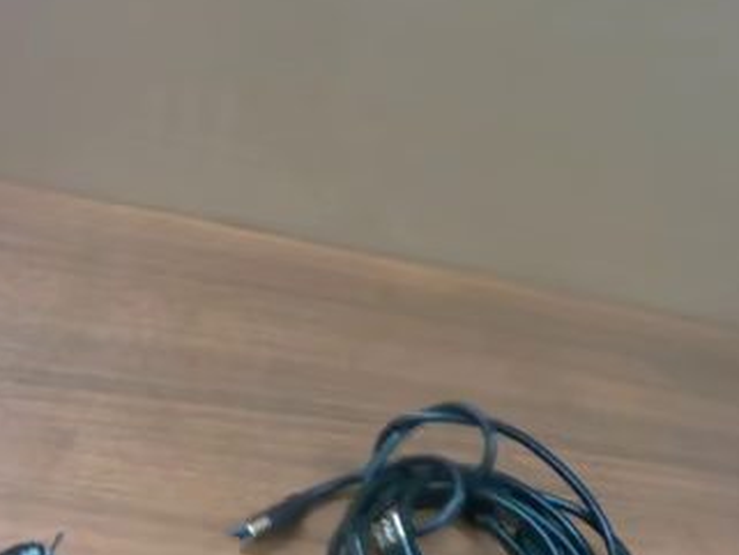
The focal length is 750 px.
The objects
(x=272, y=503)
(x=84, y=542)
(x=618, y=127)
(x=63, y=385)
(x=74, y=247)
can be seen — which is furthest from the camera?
(x=618, y=127)

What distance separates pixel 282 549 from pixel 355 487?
0.057 metres

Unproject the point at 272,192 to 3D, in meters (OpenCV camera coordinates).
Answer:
(-0.076, -0.067, 0.613)

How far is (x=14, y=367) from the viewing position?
39.3 centimetres

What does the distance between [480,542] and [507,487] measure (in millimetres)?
31

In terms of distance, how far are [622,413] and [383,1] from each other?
1.107 ft

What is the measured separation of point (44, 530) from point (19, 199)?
331mm

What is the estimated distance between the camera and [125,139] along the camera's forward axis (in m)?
0.593

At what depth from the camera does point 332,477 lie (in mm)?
370

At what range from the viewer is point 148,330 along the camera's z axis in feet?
1.477

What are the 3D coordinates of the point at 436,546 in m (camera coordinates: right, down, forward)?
(0.031, 0.126, 0.342)

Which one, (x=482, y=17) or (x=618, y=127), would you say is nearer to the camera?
(x=482, y=17)

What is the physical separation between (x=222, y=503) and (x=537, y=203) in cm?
38.6

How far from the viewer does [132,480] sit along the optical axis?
34.0 centimetres

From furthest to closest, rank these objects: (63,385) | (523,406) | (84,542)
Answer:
1. (523,406)
2. (63,385)
3. (84,542)

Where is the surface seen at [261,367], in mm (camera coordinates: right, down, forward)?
(-63, 53, 442)

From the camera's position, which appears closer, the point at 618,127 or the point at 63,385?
the point at 63,385

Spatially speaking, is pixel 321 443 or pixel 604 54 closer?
pixel 321 443

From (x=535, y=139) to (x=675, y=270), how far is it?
0.182 meters

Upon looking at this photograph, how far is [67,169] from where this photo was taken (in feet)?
1.978

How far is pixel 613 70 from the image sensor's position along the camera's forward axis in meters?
0.573

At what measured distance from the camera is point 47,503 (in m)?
0.318

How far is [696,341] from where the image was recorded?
0.620 metres
